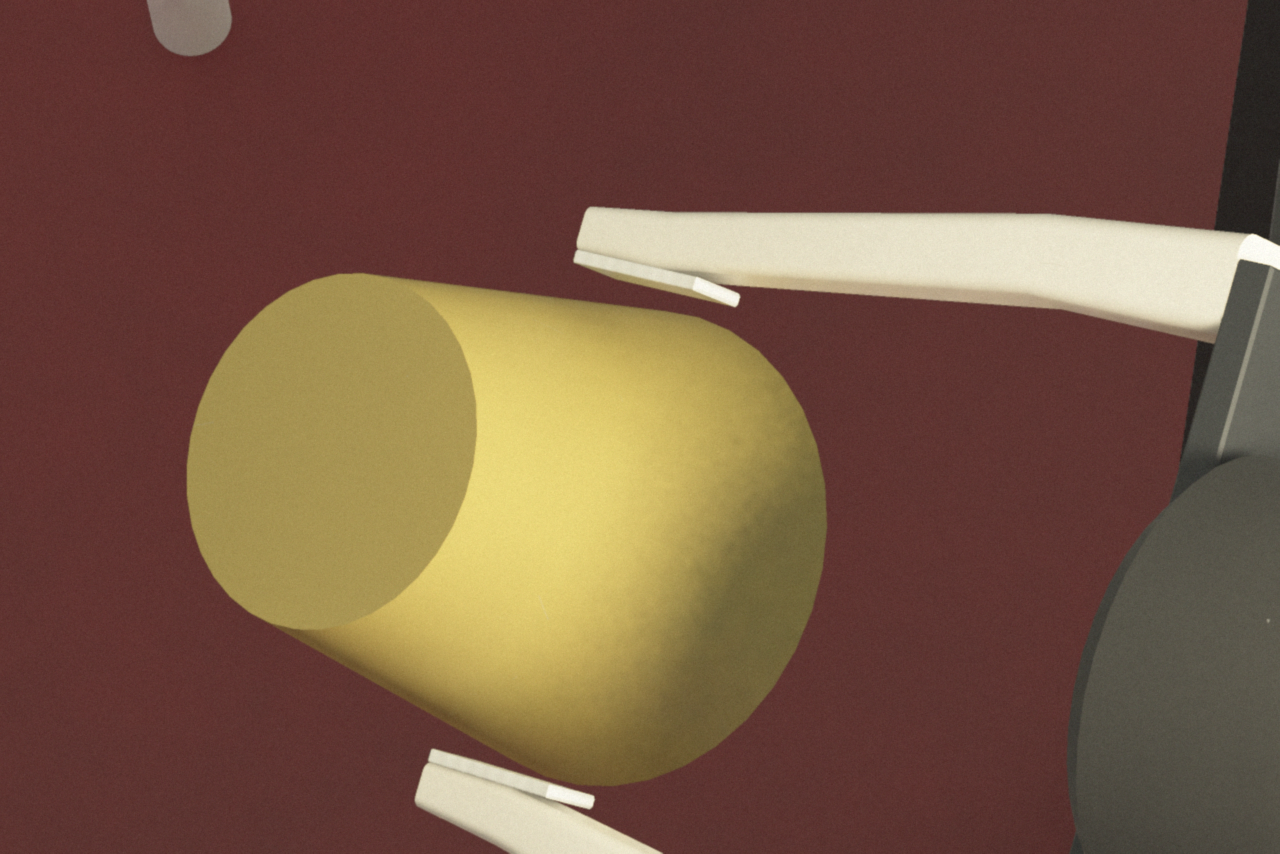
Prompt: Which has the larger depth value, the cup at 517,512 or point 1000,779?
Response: point 1000,779

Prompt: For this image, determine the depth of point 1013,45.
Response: about 1.96 meters

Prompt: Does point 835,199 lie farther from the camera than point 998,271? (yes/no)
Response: yes

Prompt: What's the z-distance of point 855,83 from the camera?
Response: about 1.96 meters

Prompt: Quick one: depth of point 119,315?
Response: about 1.93 meters

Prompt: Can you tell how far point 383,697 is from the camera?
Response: about 1.87 meters

